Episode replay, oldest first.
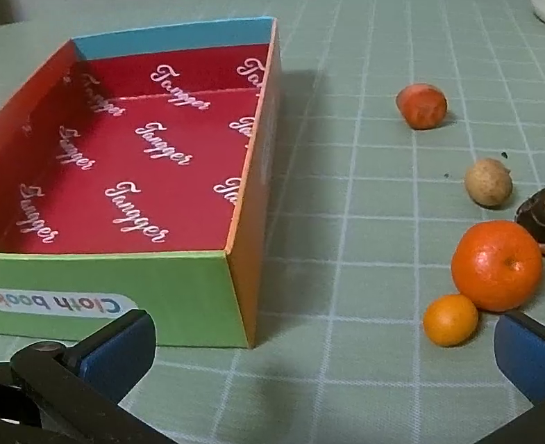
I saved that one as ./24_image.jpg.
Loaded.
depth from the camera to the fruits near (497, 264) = 0.197 m
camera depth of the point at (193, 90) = 0.397 m
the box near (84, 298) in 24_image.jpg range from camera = 0.201 m
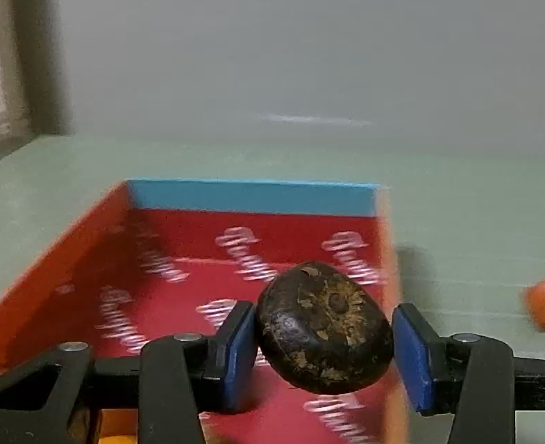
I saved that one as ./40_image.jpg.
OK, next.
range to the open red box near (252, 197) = 0.326 m
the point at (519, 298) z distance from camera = 0.289 m
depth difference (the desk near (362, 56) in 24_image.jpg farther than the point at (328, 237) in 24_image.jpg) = 0.157 m
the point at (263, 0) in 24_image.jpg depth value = 0.573 m
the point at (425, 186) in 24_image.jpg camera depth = 0.287 m
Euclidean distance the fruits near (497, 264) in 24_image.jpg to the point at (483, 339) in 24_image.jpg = 0.035 m
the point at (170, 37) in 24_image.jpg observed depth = 0.371 m
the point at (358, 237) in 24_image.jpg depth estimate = 0.264 m
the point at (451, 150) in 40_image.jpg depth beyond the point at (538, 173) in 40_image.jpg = 0.079 m
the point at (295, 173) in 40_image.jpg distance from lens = 0.496 m
